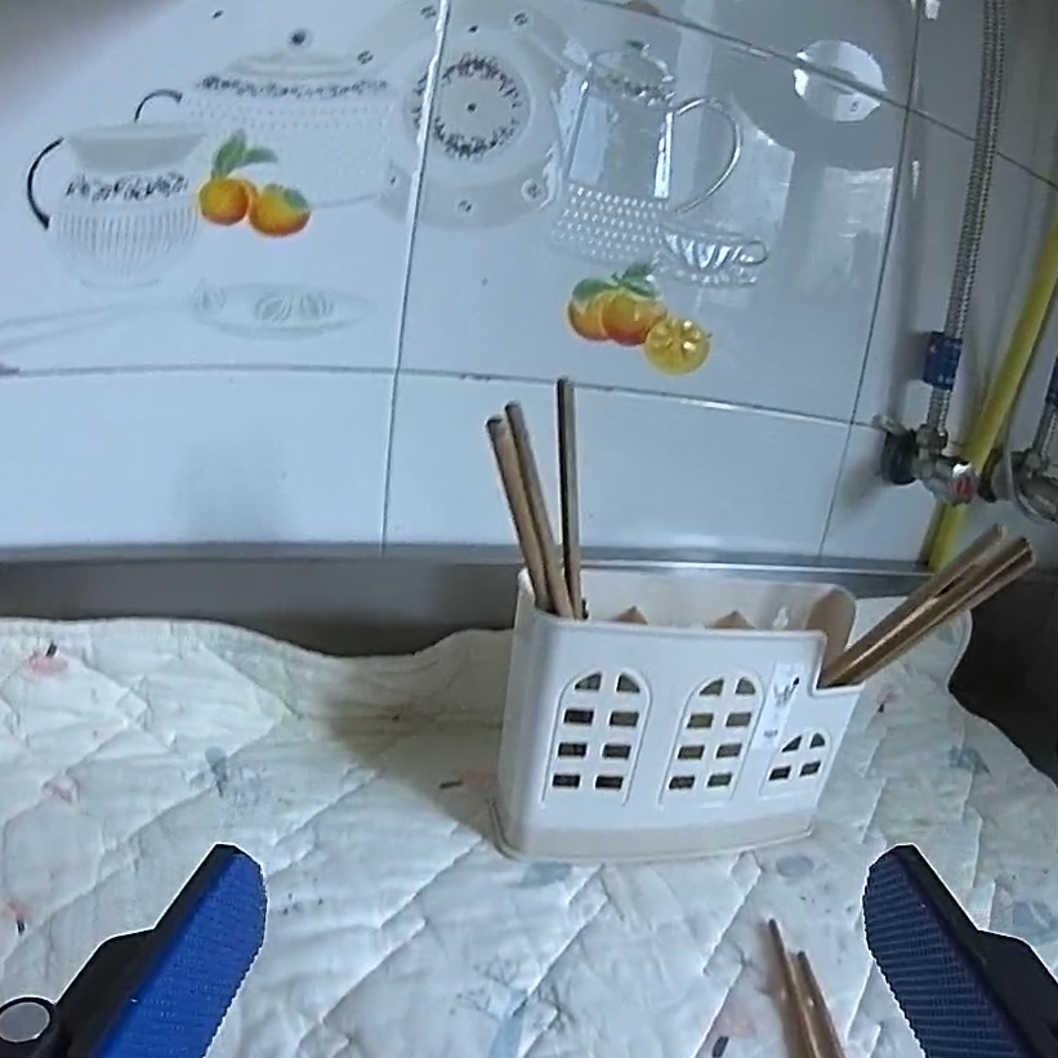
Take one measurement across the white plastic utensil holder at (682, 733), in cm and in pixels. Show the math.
True span ≈ 15.4 cm
Opposite edges: (670, 856), (689, 576)
Apparent span = √((689 - 670)² + (856 - 576)²) = 281 px
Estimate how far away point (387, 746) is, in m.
0.476
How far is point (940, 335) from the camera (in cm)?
50.5
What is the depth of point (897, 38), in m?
0.415
